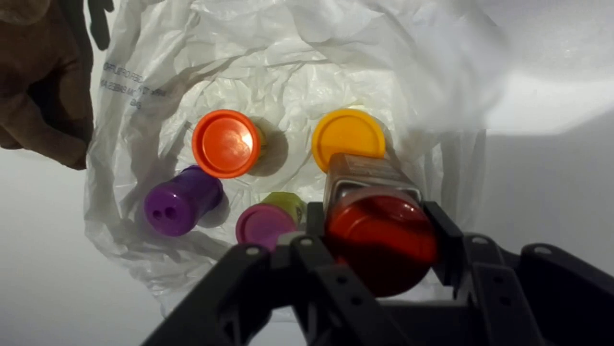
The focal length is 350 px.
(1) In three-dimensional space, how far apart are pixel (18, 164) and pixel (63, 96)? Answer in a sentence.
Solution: Pixel (18, 164) and pixel (63, 96) are 135 mm apart.
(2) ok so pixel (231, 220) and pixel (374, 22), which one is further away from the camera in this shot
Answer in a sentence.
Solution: Of pixel (231, 220) and pixel (374, 22), the more distant from the viewpoint is pixel (231, 220).
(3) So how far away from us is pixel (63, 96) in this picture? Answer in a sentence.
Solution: The distance between the lens and pixel (63, 96) is 311 mm.
